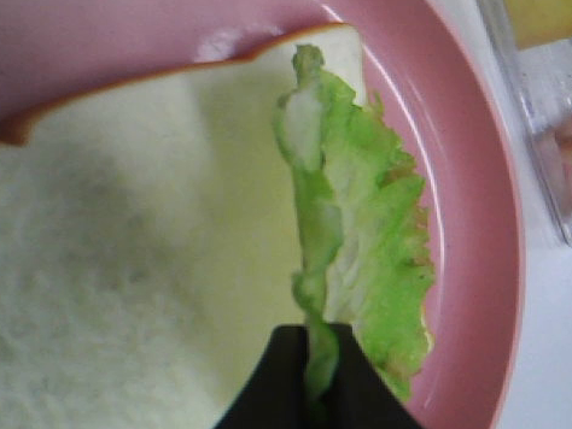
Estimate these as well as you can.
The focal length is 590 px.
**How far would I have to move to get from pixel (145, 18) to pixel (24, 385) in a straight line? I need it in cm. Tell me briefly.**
Straight-line distance, pixel (145, 18) to pixel (24, 385): 9.6 cm.

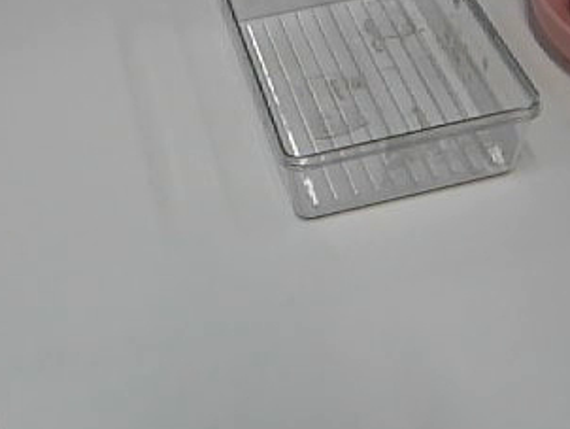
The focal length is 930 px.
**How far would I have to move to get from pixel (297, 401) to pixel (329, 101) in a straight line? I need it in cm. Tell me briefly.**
Straight-line distance, pixel (297, 401) to pixel (329, 101): 19.8 cm.

